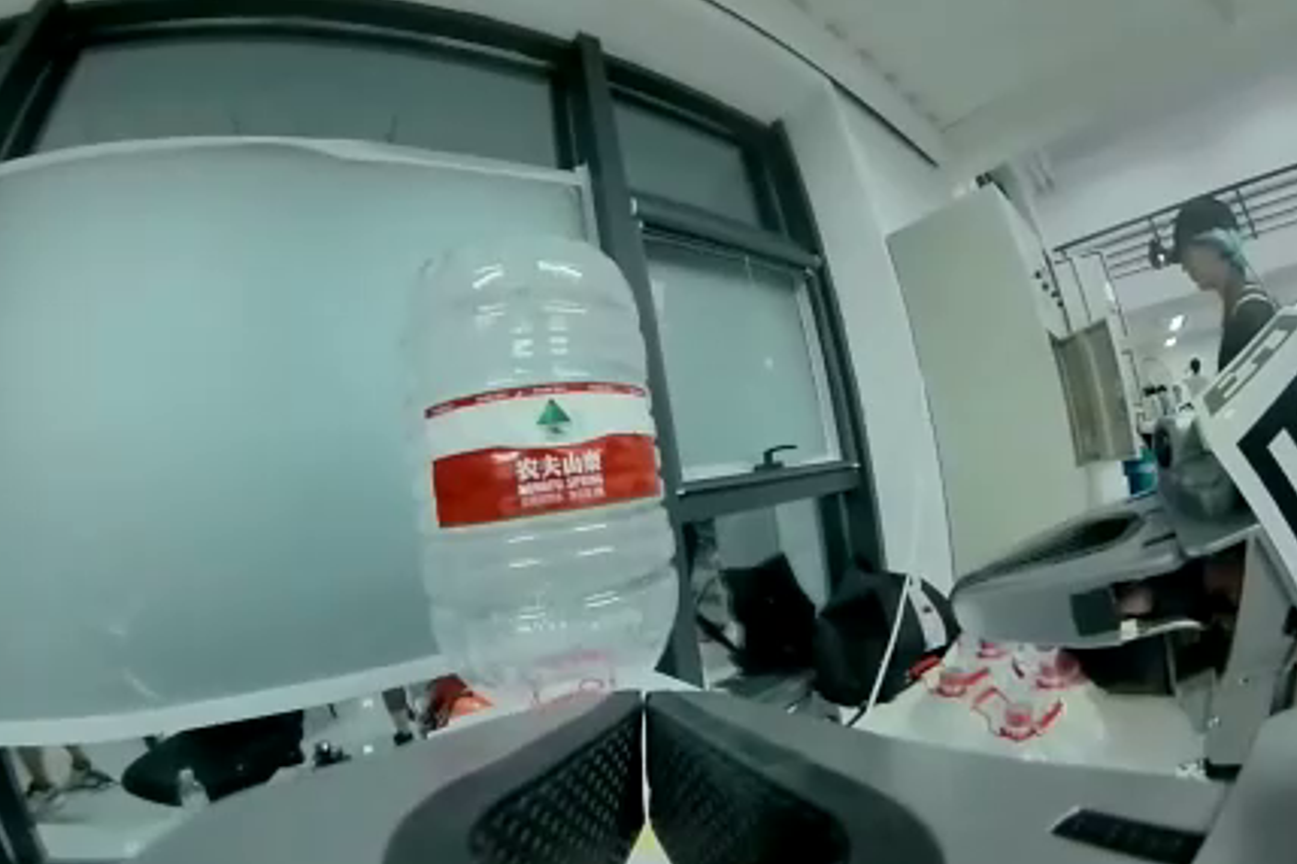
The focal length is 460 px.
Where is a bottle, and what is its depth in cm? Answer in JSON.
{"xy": [546, 529], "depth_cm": 33.6}
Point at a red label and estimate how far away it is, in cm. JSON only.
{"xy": [480, 486], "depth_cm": 33.6}
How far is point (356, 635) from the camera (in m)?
0.758
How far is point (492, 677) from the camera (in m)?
0.350
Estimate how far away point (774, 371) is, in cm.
146.3
